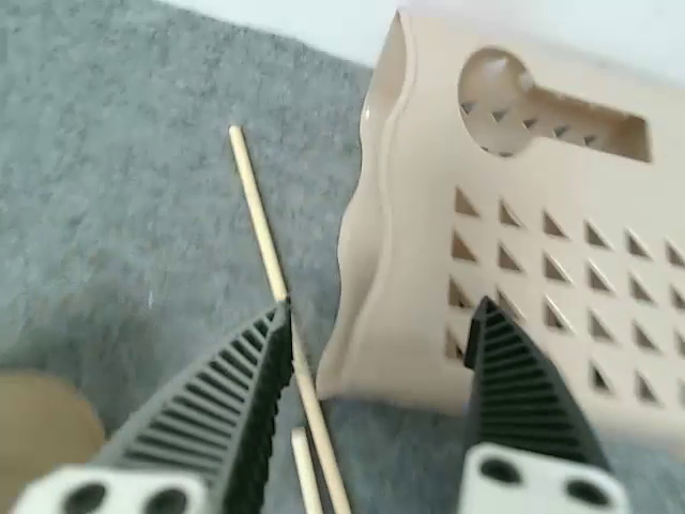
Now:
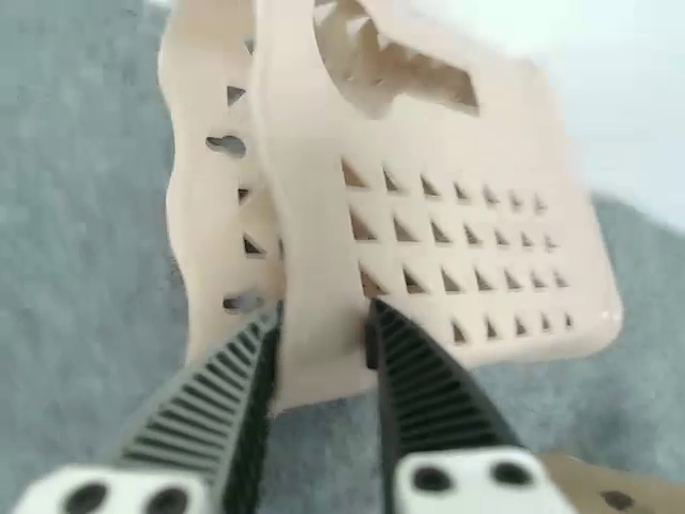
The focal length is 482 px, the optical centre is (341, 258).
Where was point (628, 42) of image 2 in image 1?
out of view
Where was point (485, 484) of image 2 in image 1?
on the gripper
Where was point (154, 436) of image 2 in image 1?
on the gripper
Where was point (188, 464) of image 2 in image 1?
on the gripper
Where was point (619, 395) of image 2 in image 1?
out of view
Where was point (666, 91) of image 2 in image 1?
out of view
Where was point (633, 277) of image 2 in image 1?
out of view
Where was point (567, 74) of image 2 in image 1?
out of view
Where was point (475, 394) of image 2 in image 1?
on the gripper
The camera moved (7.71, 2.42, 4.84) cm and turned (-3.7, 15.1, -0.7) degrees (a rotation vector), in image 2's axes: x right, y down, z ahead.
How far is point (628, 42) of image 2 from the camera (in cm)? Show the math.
Same point in image 1: out of view, so can't triangulate
Estimated depth: about 22.6 cm
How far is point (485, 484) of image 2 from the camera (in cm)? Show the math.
Same point in image 1: it moves with the camera, so can't triangulate
Estimated depth: about 7.2 cm
